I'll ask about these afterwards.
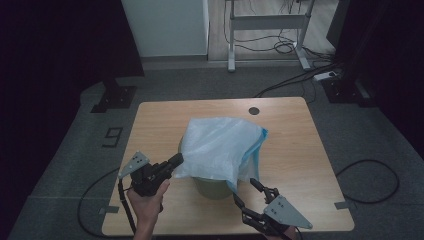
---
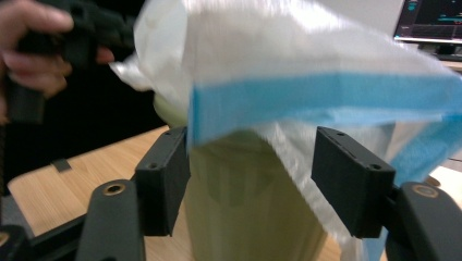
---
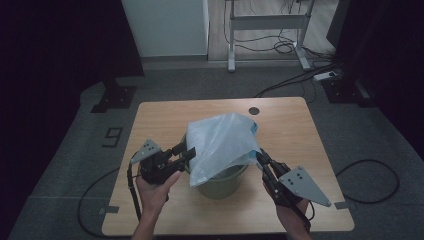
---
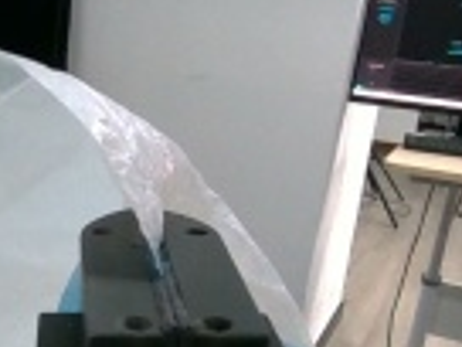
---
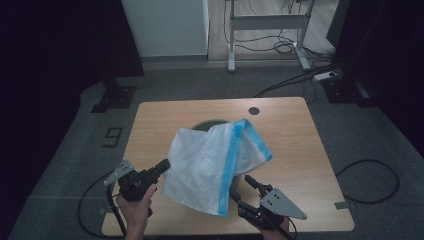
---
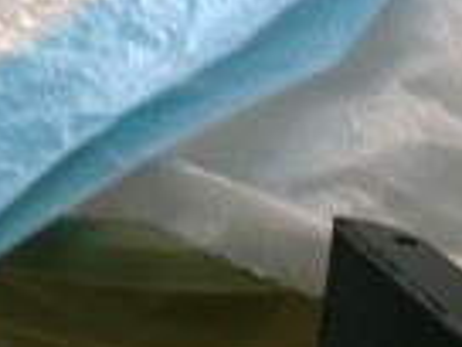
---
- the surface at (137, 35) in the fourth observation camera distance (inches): 77.1
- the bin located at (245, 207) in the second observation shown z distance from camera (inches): 7.2
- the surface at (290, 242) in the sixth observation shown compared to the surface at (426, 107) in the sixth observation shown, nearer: surface at (290, 242) in the sixth observation shown
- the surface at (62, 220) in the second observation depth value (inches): 12.8
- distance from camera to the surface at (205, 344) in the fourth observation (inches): 3.1
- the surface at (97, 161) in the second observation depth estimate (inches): 18.1
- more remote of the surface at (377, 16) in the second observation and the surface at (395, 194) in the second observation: surface at (377, 16) in the second observation
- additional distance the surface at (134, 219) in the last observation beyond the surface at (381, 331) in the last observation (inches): 2.0
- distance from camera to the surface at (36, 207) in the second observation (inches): 13.6
